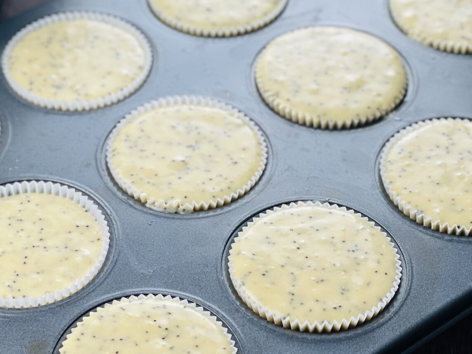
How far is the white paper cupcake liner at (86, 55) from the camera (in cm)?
44.1
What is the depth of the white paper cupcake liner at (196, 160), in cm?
39.8
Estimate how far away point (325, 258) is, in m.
0.340
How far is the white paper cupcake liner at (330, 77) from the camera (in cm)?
42.0
